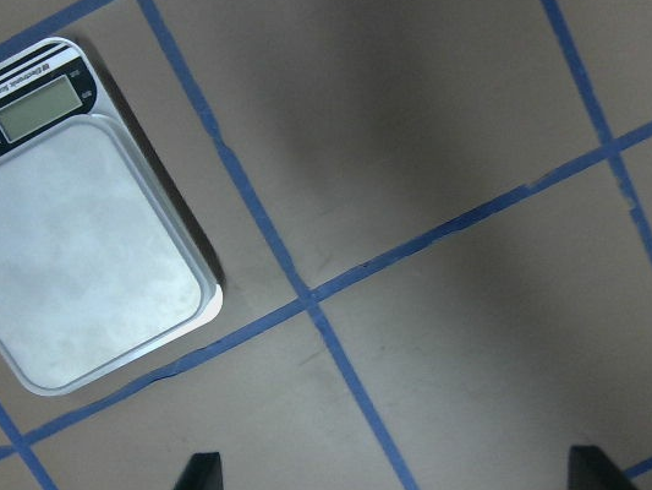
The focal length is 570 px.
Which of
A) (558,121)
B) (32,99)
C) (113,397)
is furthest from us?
(113,397)

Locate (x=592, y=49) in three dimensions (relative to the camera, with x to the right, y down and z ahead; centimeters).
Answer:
(18.2, -13.3, 38.3)

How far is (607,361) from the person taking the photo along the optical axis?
41.6cm

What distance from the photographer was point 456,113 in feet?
1.275

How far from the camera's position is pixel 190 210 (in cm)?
39.8

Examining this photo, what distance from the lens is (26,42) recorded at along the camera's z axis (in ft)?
1.251

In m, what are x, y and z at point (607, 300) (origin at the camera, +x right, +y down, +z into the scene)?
(0.207, 0.041, 0.409)

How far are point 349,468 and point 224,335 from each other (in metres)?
0.140

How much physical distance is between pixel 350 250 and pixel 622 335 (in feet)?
0.697

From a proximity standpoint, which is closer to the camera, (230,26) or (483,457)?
(230,26)

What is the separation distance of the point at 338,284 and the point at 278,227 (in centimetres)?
5.9

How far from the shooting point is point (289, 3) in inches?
14.90

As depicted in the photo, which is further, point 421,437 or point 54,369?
point 421,437

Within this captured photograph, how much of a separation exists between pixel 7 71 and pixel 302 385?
11.18 inches

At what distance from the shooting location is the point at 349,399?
16.52 inches

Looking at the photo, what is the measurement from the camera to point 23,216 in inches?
14.22

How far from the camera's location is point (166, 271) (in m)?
0.366

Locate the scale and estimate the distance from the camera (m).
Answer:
(76, 219), 0.361 m
